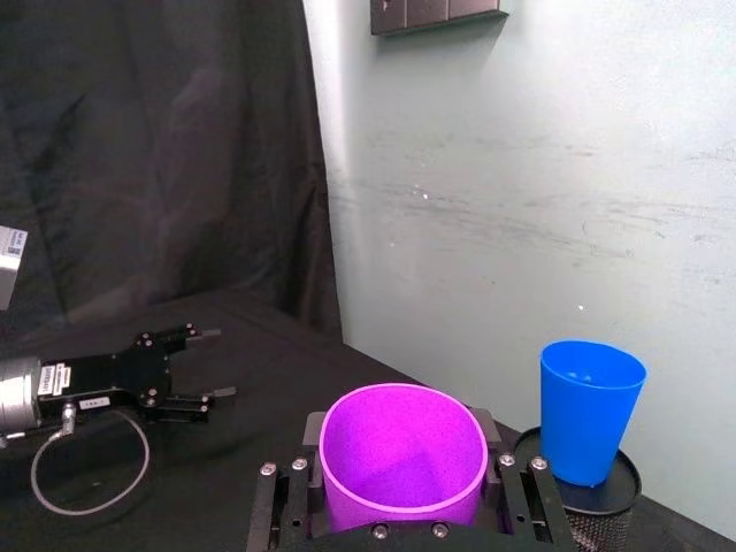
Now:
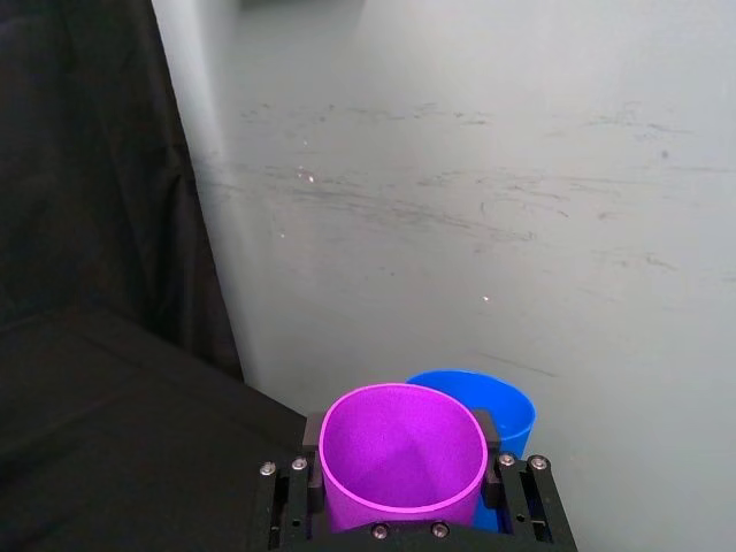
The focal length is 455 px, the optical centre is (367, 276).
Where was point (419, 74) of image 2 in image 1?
[534, 111]
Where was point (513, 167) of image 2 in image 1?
[616, 193]
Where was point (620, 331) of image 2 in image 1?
[711, 343]
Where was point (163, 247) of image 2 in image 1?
[292, 248]
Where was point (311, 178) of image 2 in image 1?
[425, 196]
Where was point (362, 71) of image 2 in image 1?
[483, 108]
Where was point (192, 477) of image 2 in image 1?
hidden
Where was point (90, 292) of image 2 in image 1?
[235, 280]
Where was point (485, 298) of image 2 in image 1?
[580, 307]
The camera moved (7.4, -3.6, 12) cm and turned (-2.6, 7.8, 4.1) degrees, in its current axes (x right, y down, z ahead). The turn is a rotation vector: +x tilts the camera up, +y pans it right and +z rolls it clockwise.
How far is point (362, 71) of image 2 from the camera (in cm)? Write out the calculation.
Same point in image 1: (483, 108)
Lens distortion: small
Corrected for the turn = (483, 108) rotated by (2.6, -7.8, -4.1) degrees = (408, 83)
Parallax in x = 408 − 362 = 46 px
Pixels from centre = 408 − 367 = 41 px
Depth = (focal length × move right − pixels from centre × move ahead) ÷ parallax = (455 × 7.4 − 41 × 12) ÷ 46 = (3367 − 492) ÷ 46 = 2875 ÷ 46 = 62.5 cm
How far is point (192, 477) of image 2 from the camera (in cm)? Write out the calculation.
Same point in image 1: hidden, so can't triangulate
Depth ≈ 40.2 cm
